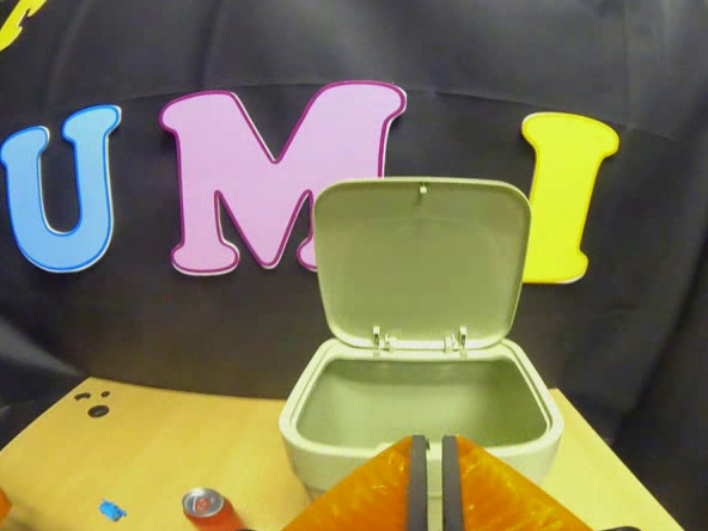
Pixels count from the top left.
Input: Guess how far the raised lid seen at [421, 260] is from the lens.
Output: 339 millimeters
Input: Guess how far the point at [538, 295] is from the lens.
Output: 563 millimeters
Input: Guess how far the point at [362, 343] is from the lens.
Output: 373 millimeters
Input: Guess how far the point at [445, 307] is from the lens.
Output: 356 millimeters
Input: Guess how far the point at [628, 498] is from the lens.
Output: 329 millimeters
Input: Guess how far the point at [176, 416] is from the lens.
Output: 655 millimeters
